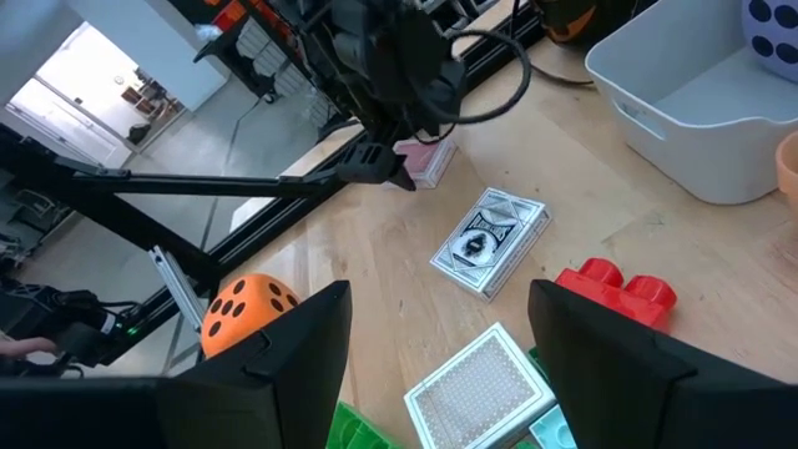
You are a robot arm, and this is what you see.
Query: Which sits closer to the frame's left border: the purple die at [768, 25] or the white card pack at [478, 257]?
Result: the white card pack
Query: After releasing the white card pack, which way in the camera image should the wrist move to get to the purple die at [768, 25], right or left?
Result: right
Query: If the items were listed from top to bottom as they appear in the image, would the purple die at [768, 25] come before the white card pack?
Result: yes
